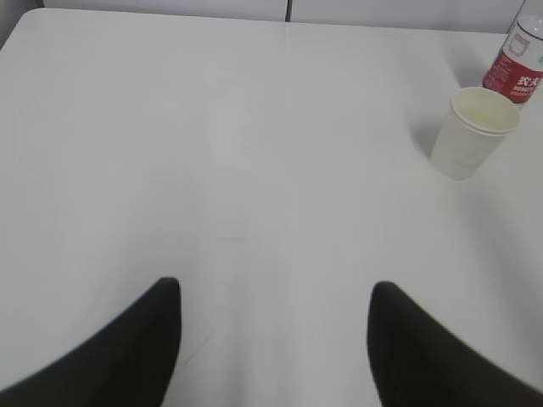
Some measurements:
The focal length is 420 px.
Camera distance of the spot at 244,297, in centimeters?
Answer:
35.3 centimeters
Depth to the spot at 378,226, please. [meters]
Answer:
0.418 meters
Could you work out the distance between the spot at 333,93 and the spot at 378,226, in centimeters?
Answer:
21.7 centimeters
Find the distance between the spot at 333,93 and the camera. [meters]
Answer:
0.557 meters
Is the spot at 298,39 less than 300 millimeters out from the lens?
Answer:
no
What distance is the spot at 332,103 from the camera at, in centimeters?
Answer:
54.1 centimeters
